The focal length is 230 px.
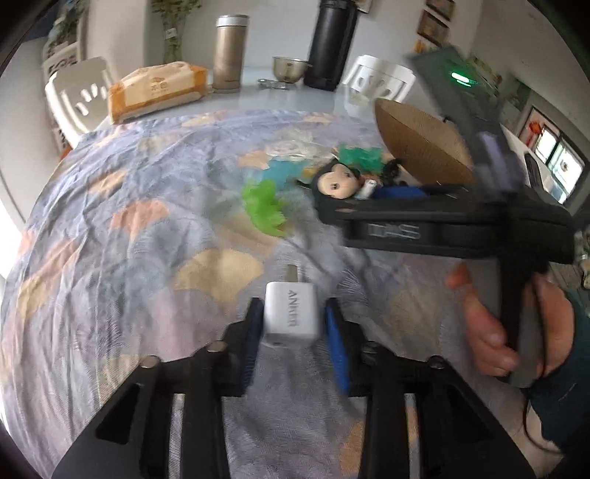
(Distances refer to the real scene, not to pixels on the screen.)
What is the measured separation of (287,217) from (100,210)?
0.564ft

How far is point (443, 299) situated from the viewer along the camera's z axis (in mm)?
153

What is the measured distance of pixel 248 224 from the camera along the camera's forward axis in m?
0.166

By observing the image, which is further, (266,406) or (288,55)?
(288,55)

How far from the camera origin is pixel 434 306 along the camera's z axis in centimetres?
14.8

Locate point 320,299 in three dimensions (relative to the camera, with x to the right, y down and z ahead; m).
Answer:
(0.018, 0.033, 0.138)

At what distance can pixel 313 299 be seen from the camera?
0.373 ft

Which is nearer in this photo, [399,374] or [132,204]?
[399,374]

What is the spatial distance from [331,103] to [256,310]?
0.515m

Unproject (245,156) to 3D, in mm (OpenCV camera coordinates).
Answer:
(-50, -97, 228)

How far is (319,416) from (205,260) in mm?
116

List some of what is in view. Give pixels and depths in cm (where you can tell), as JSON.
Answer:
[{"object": "beige flask", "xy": [229, 52]}, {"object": "steel bowl", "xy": [290, 66], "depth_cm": 49.2}, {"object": "black bottle", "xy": [332, 41]}, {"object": "doll", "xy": [337, 181], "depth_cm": 16.9}, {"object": "tissue pack", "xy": [159, 88], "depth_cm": 27.7}, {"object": "white Anker charger", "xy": [291, 313], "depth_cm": 10.7}]

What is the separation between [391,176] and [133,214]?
0.760 ft

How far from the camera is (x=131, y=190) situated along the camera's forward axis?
168 millimetres

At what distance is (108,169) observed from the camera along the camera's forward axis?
0.184 meters

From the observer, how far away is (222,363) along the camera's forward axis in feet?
0.236

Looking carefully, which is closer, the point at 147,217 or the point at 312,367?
the point at 312,367

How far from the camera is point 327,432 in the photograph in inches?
3.44
